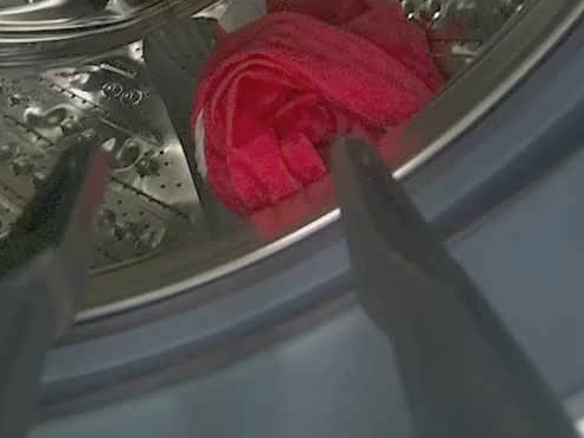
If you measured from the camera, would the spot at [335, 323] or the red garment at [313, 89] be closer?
The spot at [335, 323].
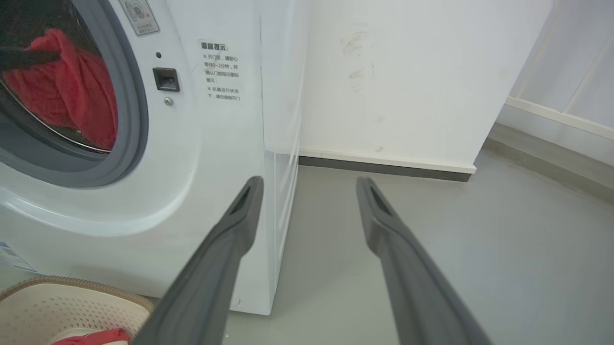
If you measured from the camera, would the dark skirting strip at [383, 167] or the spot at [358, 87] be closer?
The spot at [358, 87].
